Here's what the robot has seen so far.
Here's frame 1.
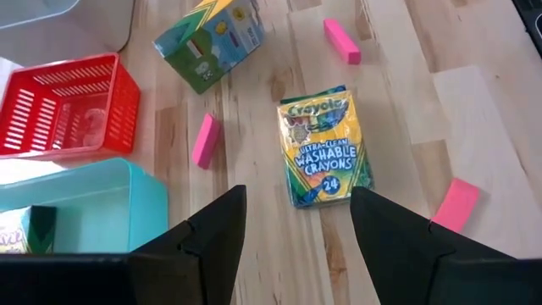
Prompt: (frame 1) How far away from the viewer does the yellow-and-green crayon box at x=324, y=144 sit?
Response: I'd say 0.243 meters.

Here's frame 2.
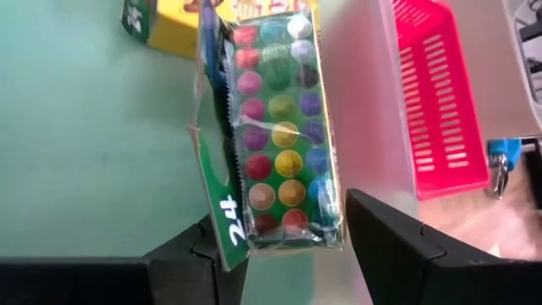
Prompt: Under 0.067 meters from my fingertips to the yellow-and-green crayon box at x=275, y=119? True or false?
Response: true

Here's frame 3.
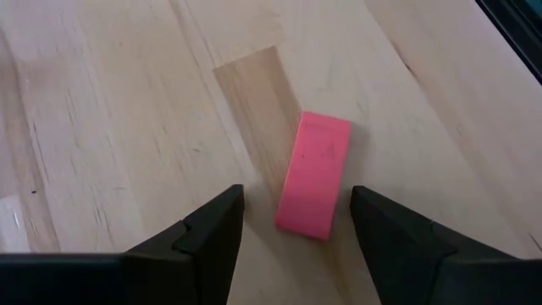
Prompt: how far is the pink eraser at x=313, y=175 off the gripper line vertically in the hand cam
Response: Offset is 0.012 meters up.

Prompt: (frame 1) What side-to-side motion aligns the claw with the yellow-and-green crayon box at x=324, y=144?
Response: 0.035 meters right.

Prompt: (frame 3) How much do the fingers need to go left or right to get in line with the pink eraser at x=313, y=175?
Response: It's 0.006 meters right.

